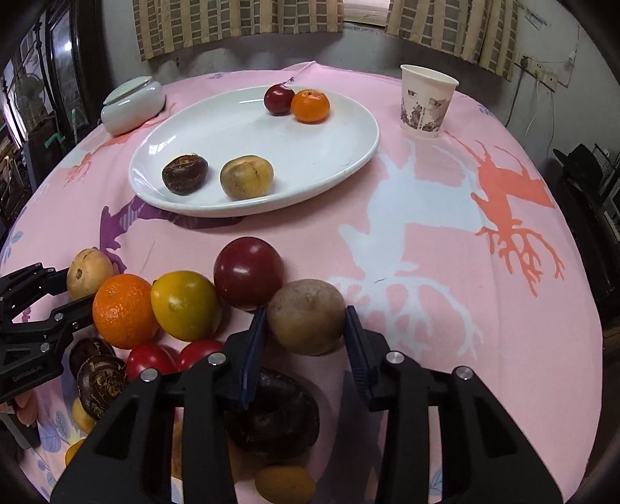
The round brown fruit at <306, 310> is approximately 4 cm in width.
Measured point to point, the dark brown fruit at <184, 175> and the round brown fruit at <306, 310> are 15 cm apart.
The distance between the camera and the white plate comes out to 21 cm.
